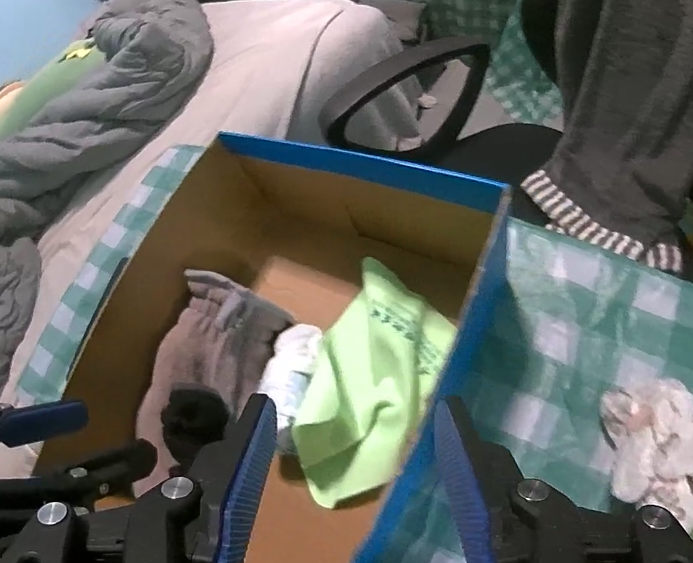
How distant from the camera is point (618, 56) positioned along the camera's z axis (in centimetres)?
40.9

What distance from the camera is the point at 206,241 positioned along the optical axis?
339 mm

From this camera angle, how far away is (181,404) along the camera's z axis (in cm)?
25.7

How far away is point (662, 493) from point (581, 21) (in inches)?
21.01

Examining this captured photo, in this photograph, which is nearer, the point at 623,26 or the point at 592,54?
the point at 623,26

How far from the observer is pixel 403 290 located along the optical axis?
320 mm

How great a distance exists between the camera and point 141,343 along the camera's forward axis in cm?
30.5

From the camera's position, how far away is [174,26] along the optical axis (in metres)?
1.005

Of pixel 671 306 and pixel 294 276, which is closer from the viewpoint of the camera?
pixel 671 306

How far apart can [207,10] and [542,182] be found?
4.430ft

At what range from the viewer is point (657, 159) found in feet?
1.429

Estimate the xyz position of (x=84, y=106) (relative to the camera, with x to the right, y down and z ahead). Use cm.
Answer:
(-66.4, -45.2, 88.9)

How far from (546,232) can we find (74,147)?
1.076 m

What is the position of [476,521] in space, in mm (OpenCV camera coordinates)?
(27, 50, 78)

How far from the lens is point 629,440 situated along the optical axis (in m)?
0.212

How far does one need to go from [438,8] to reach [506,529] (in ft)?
5.152

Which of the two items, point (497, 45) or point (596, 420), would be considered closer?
point (596, 420)

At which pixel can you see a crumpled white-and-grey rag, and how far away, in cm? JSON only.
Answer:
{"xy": [660, 442], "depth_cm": 19.6}
